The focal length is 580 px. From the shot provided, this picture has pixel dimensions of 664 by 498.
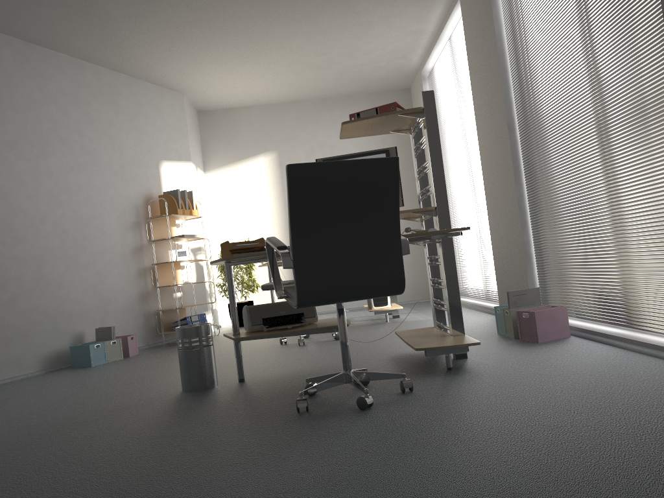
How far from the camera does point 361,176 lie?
94.7 inches

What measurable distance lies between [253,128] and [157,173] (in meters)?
1.87

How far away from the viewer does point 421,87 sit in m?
7.35

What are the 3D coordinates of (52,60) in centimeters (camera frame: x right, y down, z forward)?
(-266, -180, 548)

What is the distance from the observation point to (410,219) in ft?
12.4

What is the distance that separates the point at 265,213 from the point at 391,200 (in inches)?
222

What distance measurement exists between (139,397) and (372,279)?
1.70m

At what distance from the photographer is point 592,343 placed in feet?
10.8

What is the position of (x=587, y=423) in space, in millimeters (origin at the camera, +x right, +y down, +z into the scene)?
(838, 572, 1883)

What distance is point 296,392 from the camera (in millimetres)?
2921

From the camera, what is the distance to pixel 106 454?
2198mm

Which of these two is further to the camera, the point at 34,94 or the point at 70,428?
the point at 34,94

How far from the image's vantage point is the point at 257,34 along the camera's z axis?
5693 millimetres

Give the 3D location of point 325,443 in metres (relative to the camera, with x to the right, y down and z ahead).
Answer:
(-0.02, 0.68, 2.00)

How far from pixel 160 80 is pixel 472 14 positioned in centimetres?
359

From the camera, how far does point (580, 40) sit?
3296mm

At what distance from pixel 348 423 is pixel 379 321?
378cm

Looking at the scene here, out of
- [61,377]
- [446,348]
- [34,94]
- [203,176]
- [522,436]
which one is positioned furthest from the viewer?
[203,176]

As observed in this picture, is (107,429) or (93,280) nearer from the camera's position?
(107,429)

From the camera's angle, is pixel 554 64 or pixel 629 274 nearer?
pixel 629 274

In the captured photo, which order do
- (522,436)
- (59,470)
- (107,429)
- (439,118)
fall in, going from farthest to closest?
(439,118) → (107,429) → (59,470) → (522,436)

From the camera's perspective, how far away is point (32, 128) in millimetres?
5195

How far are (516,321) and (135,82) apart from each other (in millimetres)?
4933
